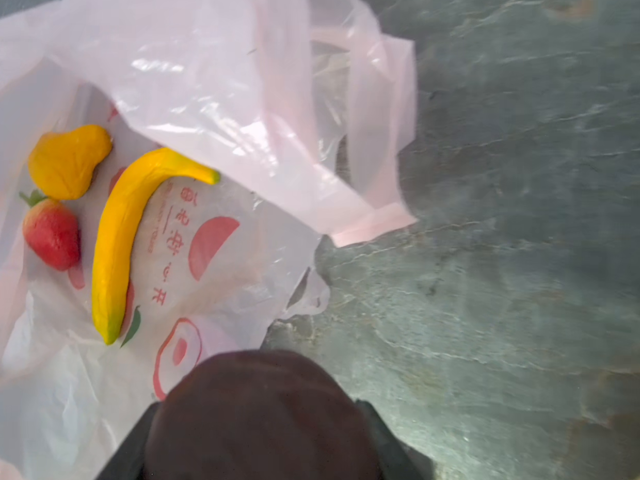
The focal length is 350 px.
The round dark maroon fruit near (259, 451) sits 7 centimetres from the camera.
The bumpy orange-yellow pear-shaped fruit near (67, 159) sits 30 centimetres from the camera.
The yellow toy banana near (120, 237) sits 29 centimetres from the camera.
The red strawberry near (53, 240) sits 31 centimetres from the camera.
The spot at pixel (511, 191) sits 22 centimetres from the camera.
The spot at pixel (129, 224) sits 30 centimetres from the camera.
